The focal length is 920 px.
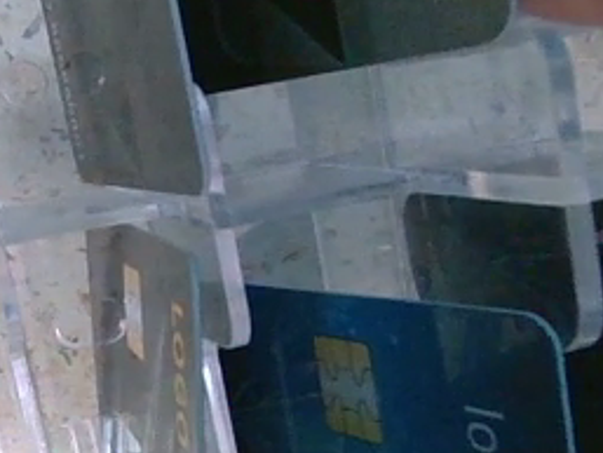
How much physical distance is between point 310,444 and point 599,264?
0.039 meters

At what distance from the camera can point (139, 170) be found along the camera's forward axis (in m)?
0.104

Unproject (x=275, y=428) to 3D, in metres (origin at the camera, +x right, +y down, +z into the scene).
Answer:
(-0.003, 0.024, 0.109)

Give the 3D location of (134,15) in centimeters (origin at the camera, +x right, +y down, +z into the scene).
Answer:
(-1.7, -2.2, 9.3)

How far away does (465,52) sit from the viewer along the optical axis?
78mm

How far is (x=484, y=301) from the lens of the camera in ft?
0.292

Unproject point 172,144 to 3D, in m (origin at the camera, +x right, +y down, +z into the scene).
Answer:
(-0.013, -0.008, 0.092)

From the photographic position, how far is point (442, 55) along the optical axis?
0.257 feet

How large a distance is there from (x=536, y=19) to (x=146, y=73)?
1.50 inches

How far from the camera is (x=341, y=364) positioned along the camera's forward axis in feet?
0.318

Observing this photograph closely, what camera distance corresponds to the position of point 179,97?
0.087 m

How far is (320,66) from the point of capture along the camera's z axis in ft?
0.288

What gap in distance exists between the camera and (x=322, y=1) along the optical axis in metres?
0.085

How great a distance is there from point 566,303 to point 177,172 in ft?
0.128

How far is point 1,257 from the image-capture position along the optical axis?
0.157 meters
